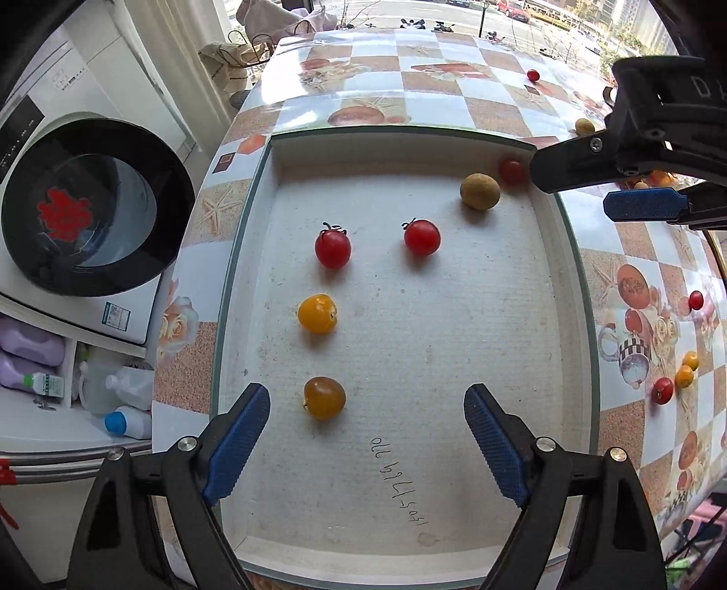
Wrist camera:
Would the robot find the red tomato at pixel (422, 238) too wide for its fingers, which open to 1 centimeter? yes
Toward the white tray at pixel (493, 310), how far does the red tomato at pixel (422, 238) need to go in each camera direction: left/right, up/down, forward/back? right by 4.5 centimeters, down by 4.2 centimeters, forward by 0.2 centimeters
